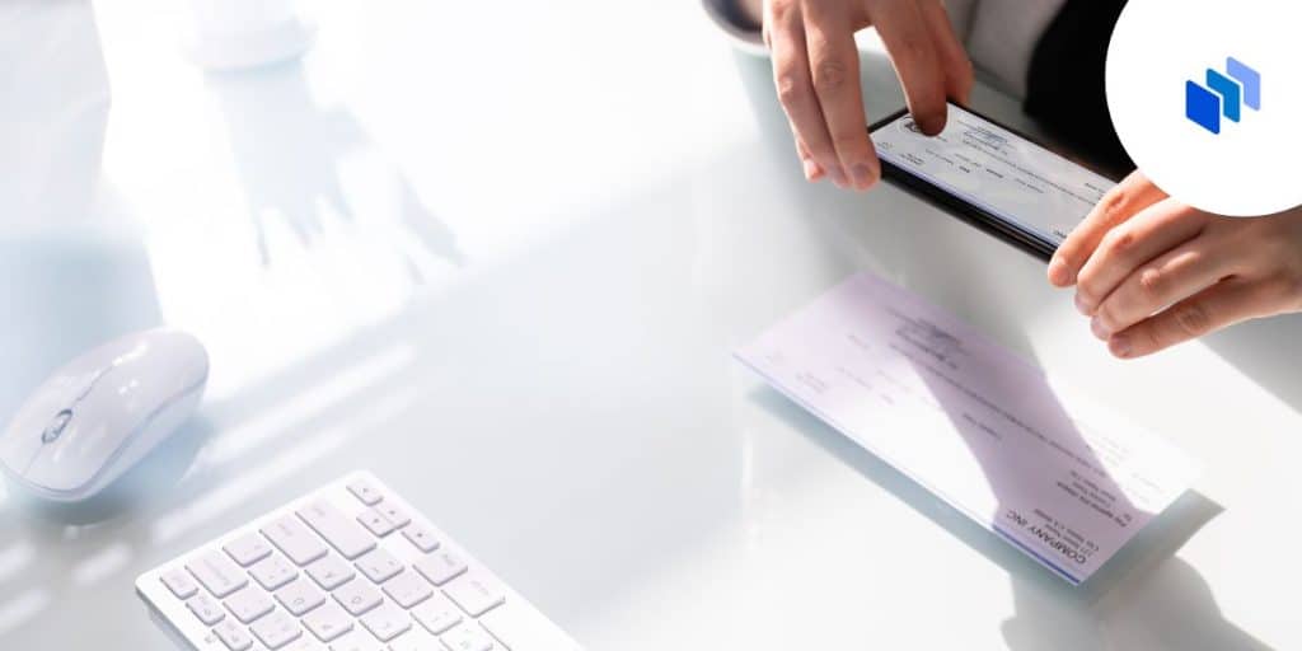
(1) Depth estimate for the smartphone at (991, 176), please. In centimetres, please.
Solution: 108.0 centimetres.
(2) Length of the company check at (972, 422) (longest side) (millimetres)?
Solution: 189 millimetres.
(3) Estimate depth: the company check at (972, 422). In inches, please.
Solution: 41.2 inches.
